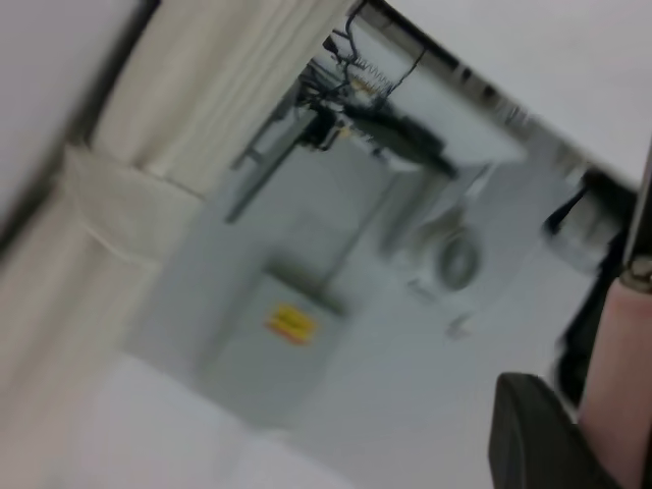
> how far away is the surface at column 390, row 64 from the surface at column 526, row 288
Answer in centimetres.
242.0 cm
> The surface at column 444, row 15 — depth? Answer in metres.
0.632 m
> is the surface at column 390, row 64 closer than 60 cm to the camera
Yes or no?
no
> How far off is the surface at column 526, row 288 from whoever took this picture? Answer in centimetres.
342.7 cm
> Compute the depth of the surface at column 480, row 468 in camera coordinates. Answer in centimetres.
362.7 cm
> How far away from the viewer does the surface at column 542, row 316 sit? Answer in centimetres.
344.2 cm
